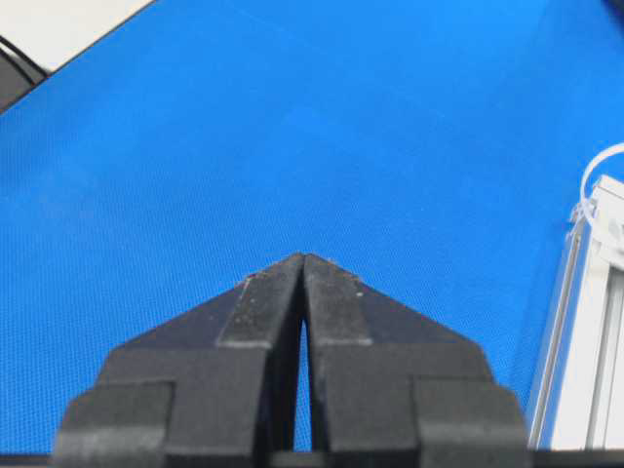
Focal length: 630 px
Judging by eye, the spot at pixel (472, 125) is 0.355 meters from the camera.
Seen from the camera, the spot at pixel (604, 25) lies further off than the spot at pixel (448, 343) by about 0.364 meters.
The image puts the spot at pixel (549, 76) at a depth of 0.401 meters.
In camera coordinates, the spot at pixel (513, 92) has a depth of 0.383 meters.
